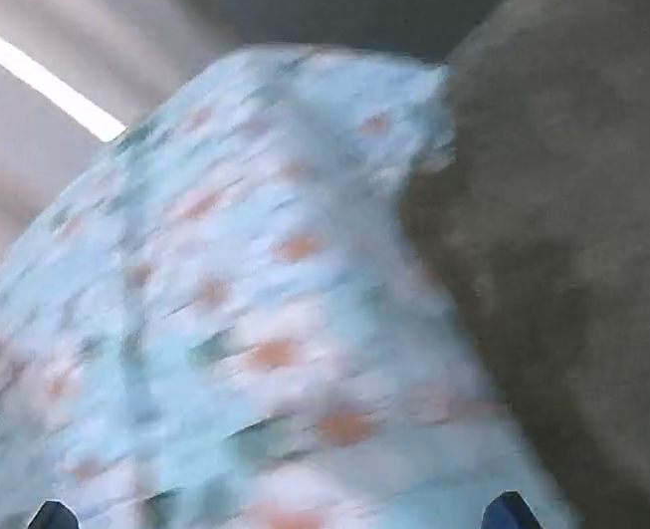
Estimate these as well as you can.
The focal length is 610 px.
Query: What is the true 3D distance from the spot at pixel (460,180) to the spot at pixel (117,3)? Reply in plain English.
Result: That's roughly 27.4 inches.
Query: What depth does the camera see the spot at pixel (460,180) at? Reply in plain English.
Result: 36.8 inches from the camera.
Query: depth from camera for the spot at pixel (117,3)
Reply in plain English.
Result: Roughly 40.7 inches from the viewpoint.
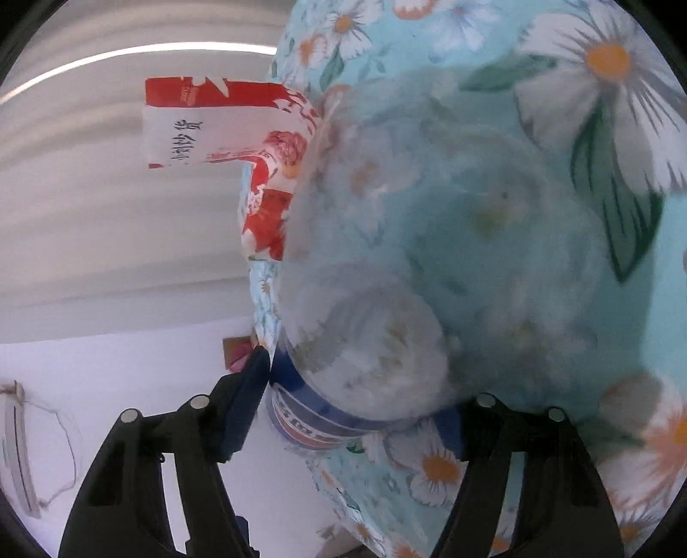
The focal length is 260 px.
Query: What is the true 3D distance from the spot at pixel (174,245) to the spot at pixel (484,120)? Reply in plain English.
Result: That's roughly 49.3 inches.
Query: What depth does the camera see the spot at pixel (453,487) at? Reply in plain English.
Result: 3.6 inches from the camera.
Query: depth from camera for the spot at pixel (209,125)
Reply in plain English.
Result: Roughly 4.9 inches from the viewpoint.
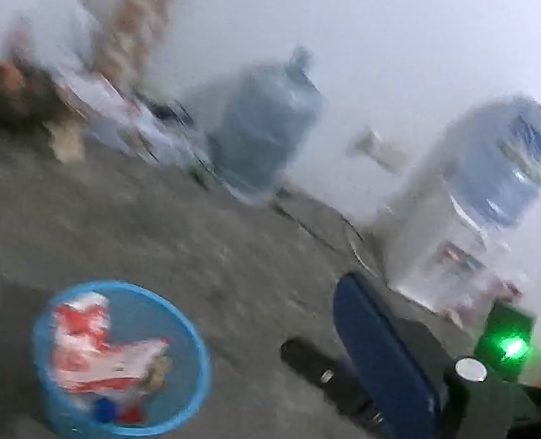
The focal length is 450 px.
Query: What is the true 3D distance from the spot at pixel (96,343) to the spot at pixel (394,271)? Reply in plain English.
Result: That's roughly 44.7 inches.
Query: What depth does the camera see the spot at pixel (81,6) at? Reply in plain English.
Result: 48.6 inches from the camera.
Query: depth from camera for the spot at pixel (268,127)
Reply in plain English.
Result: Roughly 51.4 inches from the viewpoint.
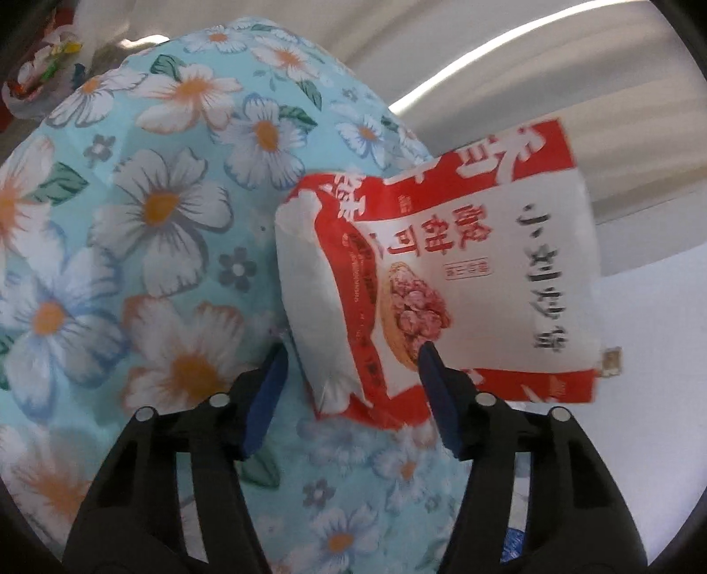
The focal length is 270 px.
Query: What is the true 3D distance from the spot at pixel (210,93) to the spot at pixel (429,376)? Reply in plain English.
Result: That's roughly 7.8 inches.
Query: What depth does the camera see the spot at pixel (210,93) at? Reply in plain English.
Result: 4.8 inches from the camera.
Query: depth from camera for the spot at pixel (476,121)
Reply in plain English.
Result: Roughly 28.8 inches from the viewpoint.
